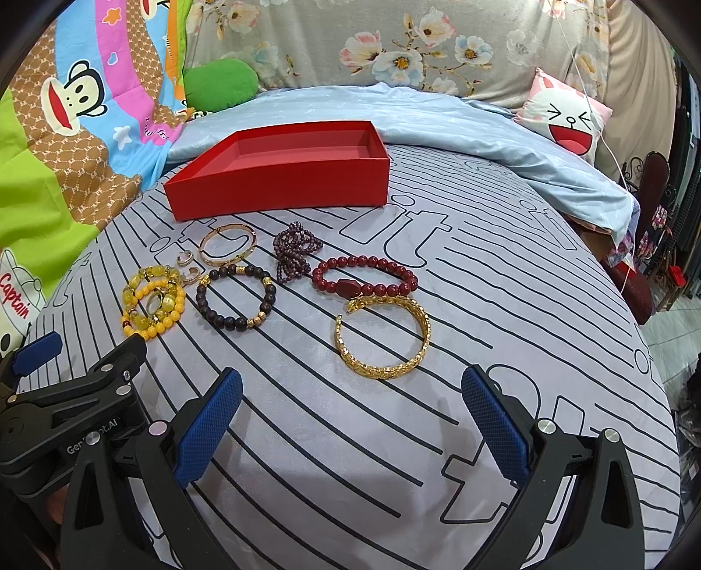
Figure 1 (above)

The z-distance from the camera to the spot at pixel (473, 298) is 0.182 metres.
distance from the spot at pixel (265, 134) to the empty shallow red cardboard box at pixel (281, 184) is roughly 0.251 metres
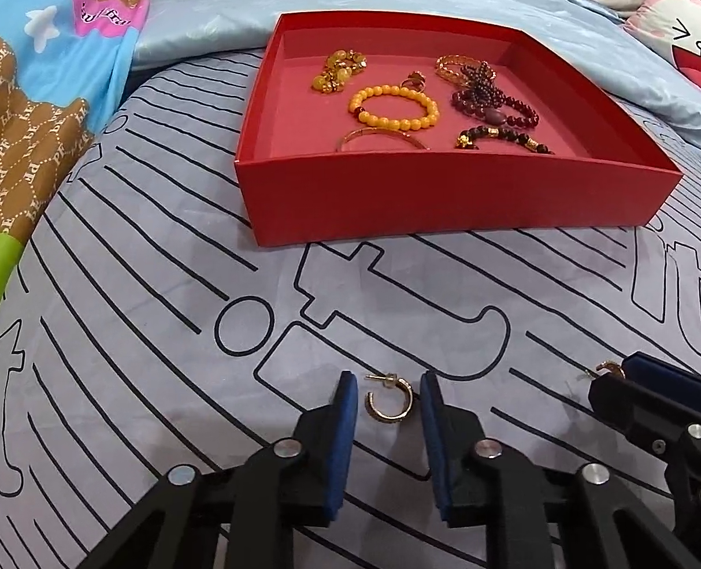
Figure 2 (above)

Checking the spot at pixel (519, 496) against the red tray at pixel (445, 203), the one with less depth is the spot at pixel (519, 496).
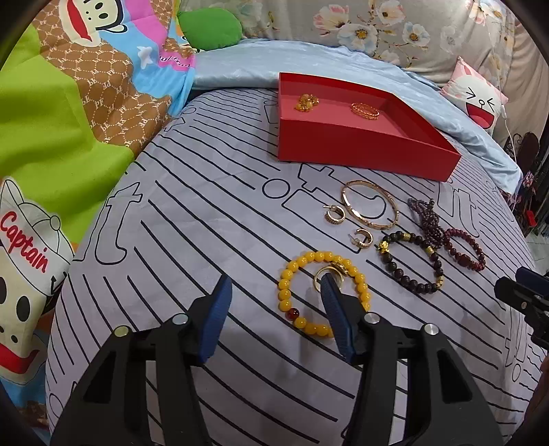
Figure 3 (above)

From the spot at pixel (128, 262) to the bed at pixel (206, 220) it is 0.076 metres.
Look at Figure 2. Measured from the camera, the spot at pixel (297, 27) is 0.263 metres away.
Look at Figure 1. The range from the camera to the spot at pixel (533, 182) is 0.430 metres.
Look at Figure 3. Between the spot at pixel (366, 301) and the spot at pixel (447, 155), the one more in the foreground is the spot at pixel (366, 301).
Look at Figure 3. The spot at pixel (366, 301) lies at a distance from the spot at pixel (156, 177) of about 0.226 metres.
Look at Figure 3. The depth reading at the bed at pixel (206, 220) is 0.168 metres.
